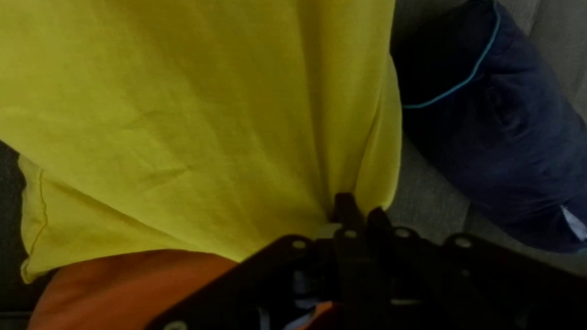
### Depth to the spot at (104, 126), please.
about 18.7 cm

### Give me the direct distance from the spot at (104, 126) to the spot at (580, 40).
about 69.8 cm

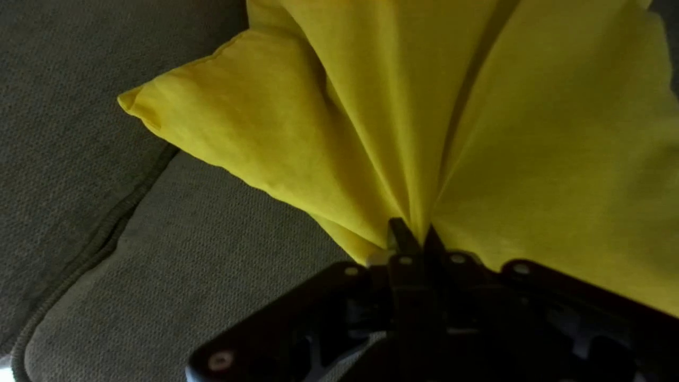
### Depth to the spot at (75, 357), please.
about 27.8 cm

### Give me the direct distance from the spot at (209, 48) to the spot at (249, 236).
about 20.5 cm

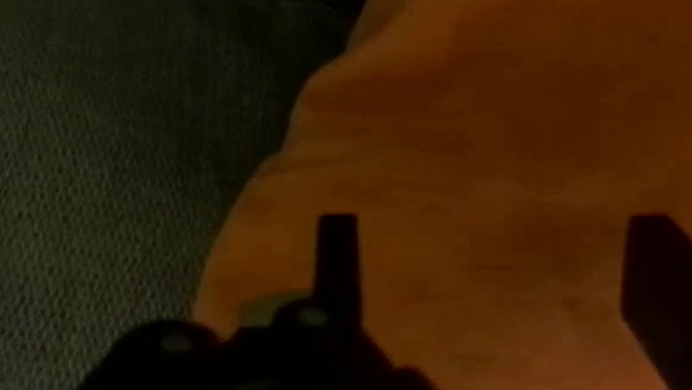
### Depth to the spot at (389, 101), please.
about 21.0 cm

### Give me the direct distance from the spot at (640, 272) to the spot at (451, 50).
about 7.1 cm

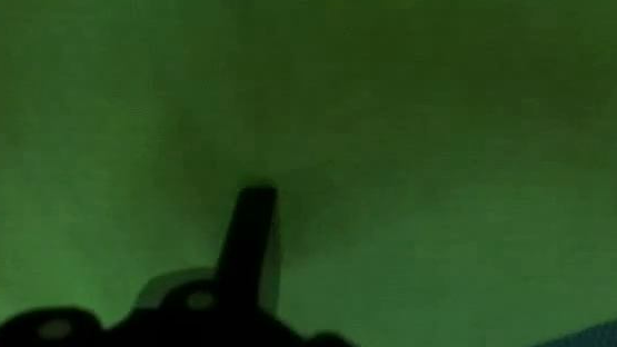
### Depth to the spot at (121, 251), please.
about 16.9 cm

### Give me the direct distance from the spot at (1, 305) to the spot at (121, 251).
about 3.1 cm

